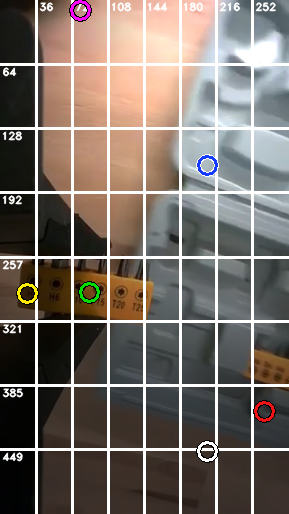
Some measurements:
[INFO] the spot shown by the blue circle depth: 163 mm
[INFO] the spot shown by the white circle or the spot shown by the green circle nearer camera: the spot shown by the green circle
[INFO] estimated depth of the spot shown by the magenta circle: 153 mm
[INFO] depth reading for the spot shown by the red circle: 170 mm
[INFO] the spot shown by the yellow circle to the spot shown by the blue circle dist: 130 mm
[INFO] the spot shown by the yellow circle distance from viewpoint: 90 mm
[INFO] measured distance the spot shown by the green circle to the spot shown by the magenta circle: 171 mm
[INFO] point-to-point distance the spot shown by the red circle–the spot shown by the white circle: 47 mm
